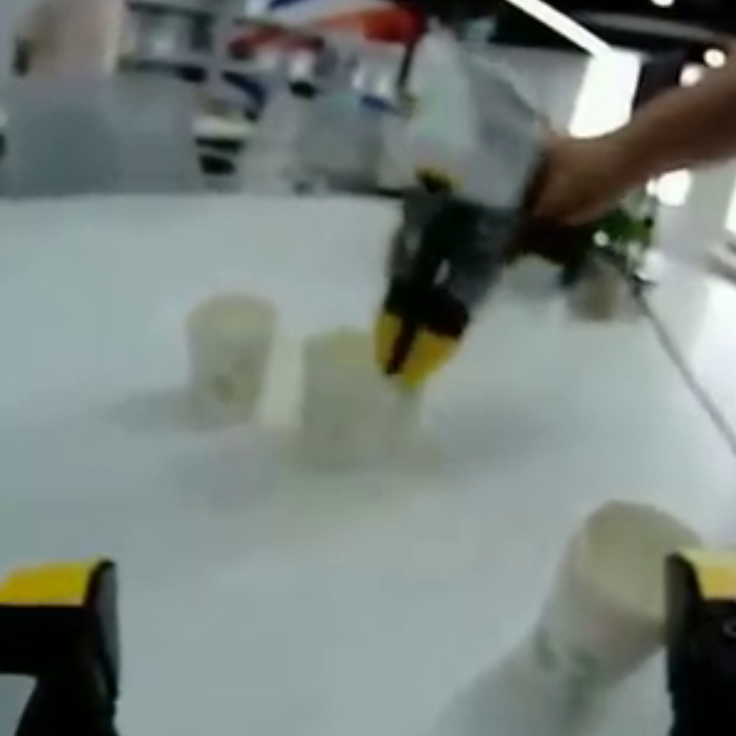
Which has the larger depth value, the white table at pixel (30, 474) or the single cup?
single cup
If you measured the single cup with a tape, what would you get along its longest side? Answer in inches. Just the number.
3.7
